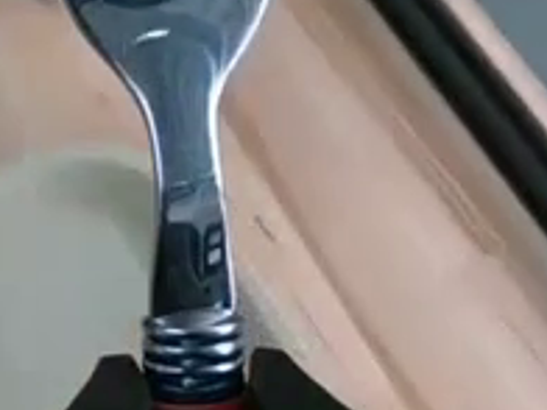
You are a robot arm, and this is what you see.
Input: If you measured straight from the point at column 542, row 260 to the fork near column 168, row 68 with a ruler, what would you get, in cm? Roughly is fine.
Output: They're about 35 cm apart.
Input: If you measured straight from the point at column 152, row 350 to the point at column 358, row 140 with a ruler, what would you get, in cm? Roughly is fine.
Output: They're about 35 cm apart.
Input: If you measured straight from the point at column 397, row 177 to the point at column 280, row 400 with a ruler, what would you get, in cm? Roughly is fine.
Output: They're about 35 cm apart.
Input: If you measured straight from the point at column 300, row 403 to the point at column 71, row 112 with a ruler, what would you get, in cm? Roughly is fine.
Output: They're about 36 cm apart.
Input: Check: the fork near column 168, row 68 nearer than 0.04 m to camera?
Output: no
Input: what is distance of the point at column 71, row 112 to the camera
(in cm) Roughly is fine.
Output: 43 cm.
